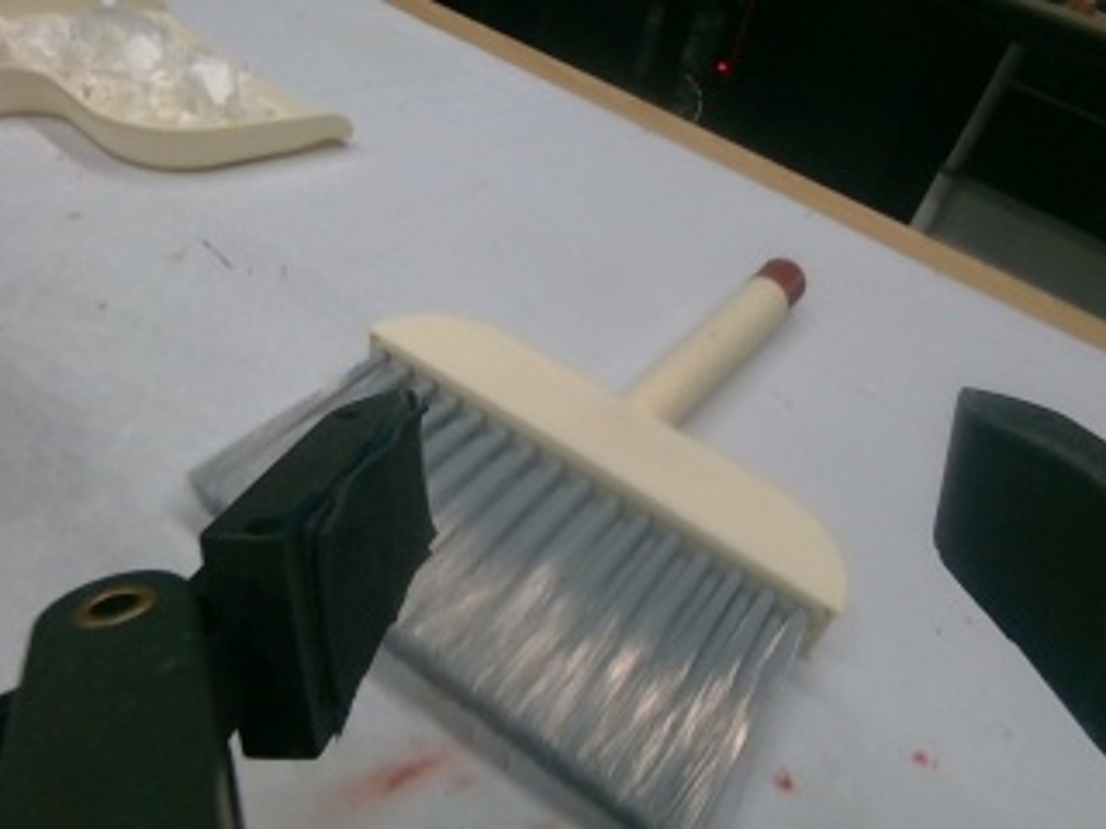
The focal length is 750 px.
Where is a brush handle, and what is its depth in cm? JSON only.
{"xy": [713, 350], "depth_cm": 27.2}
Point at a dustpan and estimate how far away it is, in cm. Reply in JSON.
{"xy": [1, 77], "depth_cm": 30.6}
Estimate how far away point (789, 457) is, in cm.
26.7
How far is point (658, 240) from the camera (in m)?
0.370
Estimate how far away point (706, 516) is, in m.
0.205
